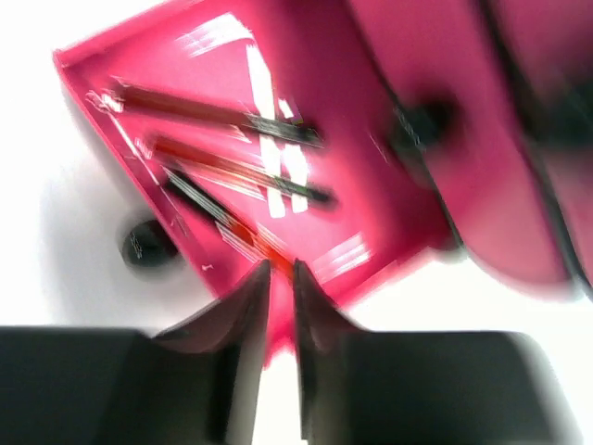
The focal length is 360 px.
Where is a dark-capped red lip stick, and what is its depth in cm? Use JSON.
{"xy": [139, 97], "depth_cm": 17.8}
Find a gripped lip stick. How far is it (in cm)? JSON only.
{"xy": [180, 184], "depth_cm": 19.0}
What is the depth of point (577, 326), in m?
0.328
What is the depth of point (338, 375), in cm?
3.4
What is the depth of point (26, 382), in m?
0.031
